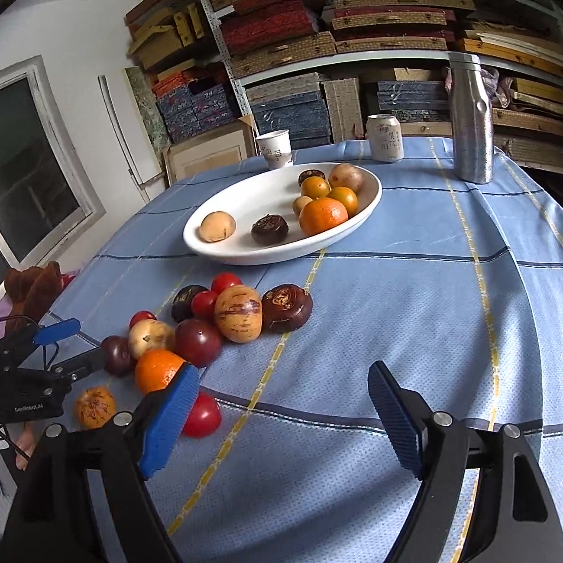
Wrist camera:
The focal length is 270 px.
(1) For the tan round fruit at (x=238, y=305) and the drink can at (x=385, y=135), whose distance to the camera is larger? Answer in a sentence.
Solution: It's the drink can.
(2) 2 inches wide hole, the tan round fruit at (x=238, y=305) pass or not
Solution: yes
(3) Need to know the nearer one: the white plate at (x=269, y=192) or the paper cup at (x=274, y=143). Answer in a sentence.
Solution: That's the white plate.
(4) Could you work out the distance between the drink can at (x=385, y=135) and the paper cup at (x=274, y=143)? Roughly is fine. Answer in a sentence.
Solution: That's roughly 9 inches.
